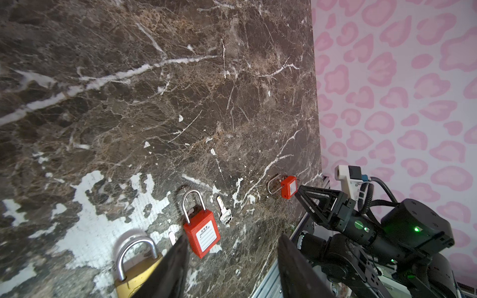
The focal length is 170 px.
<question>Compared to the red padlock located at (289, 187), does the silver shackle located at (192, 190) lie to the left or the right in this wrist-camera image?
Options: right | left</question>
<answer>left</answer>
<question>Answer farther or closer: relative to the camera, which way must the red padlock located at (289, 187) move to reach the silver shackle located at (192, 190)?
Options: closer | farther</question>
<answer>closer</answer>
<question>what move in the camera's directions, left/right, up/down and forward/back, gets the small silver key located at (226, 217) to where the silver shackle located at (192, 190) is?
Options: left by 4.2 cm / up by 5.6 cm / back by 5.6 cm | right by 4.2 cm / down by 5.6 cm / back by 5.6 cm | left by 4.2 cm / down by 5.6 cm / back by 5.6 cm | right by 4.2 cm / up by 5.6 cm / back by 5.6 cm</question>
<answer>left by 4.2 cm / up by 5.6 cm / back by 5.6 cm</answer>
